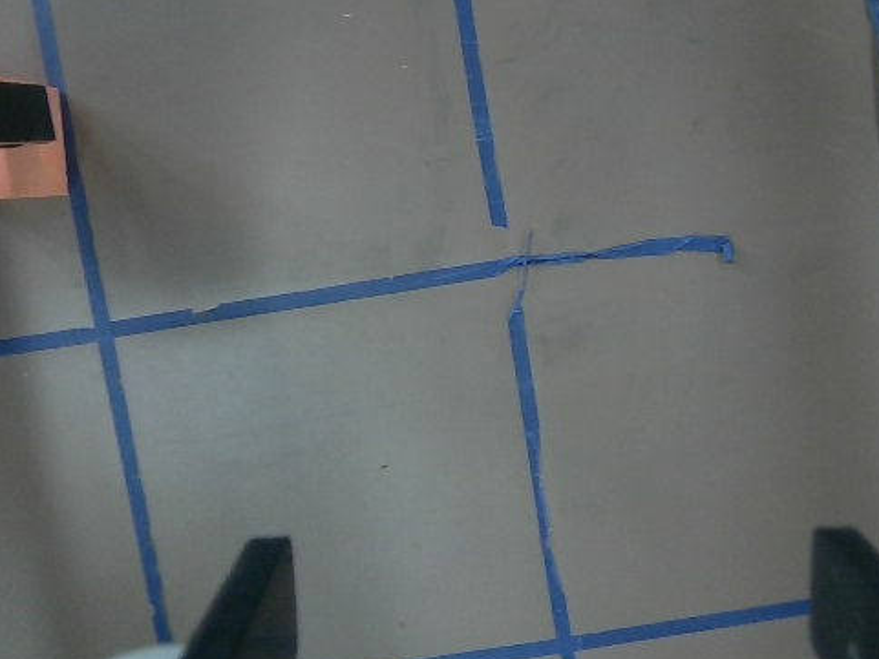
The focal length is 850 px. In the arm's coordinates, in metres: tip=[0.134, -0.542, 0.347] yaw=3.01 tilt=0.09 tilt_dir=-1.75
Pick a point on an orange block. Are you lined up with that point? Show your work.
Orange block: at (31, 170)
Going straight down, the gripper lands at: (508, 334)
Error right in the picture ≈ -0.264 m
Error up in the picture ≈ 0.101 m
Picture right, in the arm's axes = (cos(yaw), sin(yaw)) = (cos(3.01), sin(3.01)) = (-0.991, 0.131)
Picture up, in the arm's axes = (-sin(yaw), cos(yaw)) = (-0.131, -0.991)
Move = error right × picture right + error up × picture up = -0.264 × (-0.991, 0.131) + 0.101 × (-0.131, -0.991) = (0.248, -0.135) m
Target = tip + move = (0.134, -0.542) + (0.248, -0.135) = (0.382, -0.677) m
Length of the move = √(0.248² + (-0.135)²) = 0.282 m
Lined up (within 0.02 m)? 0.282 ≥ 0.02, so no
